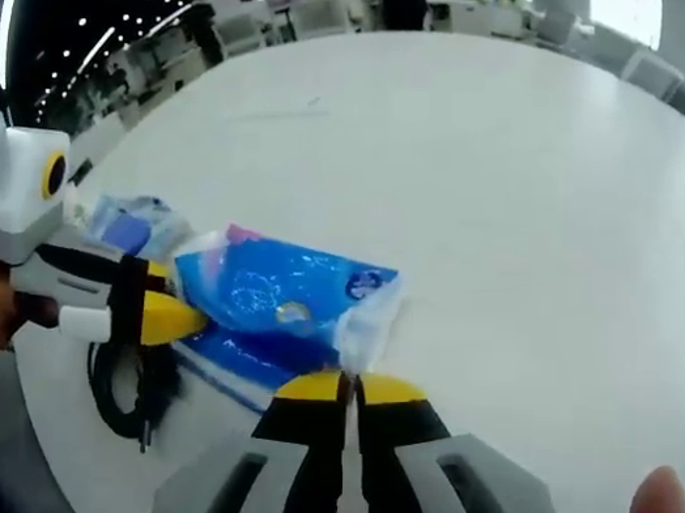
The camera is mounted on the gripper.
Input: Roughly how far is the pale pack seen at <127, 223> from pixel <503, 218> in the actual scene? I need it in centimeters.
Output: About 38.1 centimeters.
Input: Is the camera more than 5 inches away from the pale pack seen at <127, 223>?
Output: yes
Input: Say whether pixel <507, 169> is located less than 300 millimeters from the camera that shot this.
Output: yes
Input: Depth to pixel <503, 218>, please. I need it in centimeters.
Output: Its depth is about 17.4 centimeters.
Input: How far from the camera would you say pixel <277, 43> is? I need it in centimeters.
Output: Depth: 246.1 centimeters.
